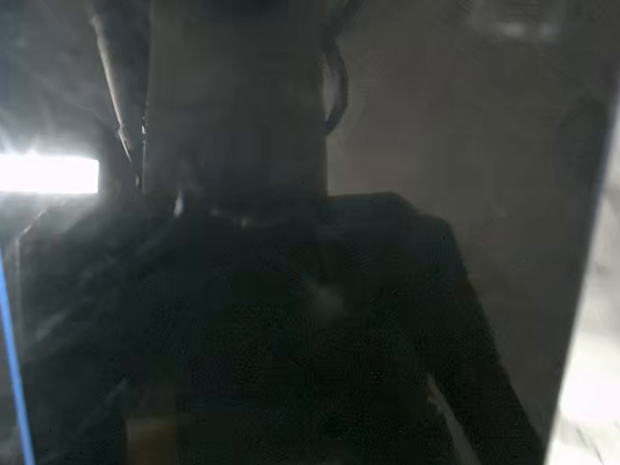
Give me the depth of the blue-edged phone near (293,194). (Unit: centimetres) Digits only.
Answer:
6.5
Give me the depth of the spot at (259,201). (Unit: centimetres) Digits only.
Answer:
6.5
Give me the depth of the spot at (38,295). (Unit: centimetres) Digits only.
Answer:
6.7
Give me the depth of the spot at (587,217). (Unit: centimetres) Digits only.
Answer:
6.6
Give me the depth of the spot at (148,66). (Unit: centimetres) Digits only.
Answer:
6.0
Give me the depth of the spot at (589,324). (Unit: centimetres) Digits only.
Answer:
20.0
Quick one: depth of the spot at (591,376)? (Unit: centimetres) Digits only.
Answer:
20.0
Estimate how far from the lens the spot at (96,366) is. (Unit: centimetres) Digits only.
Answer:
7.0
